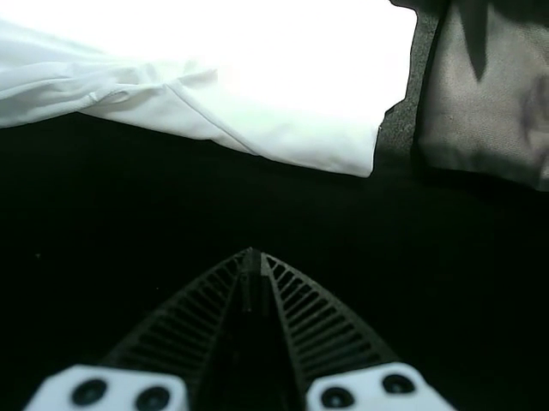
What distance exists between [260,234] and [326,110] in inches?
3.71

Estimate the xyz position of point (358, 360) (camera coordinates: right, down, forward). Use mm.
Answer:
(16, 34, 84)

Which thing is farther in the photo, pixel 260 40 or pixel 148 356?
pixel 260 40

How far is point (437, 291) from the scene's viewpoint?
0.918 ft

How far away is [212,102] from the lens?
251 millimetres

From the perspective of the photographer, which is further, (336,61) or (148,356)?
(336,61)

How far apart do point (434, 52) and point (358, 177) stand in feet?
0.312

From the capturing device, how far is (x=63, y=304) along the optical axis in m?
0.261

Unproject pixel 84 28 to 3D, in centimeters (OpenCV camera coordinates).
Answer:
(-12.3, -11.0, 24.0)

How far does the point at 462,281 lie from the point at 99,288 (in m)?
0.254

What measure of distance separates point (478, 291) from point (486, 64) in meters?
0.157

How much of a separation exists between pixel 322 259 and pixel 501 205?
0.133 m

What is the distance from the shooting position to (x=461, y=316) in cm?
28.3

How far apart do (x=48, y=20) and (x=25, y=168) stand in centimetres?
9.4

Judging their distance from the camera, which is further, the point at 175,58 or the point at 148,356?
the point at 175,58

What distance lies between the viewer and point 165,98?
0.247m

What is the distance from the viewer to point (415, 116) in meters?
0.266

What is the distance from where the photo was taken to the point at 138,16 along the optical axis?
24.2 centimetres

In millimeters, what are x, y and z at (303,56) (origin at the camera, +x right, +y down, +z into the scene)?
(14, -99, 257)

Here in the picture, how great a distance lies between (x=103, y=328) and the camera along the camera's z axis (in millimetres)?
265

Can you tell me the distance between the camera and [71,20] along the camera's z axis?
0.784 feet
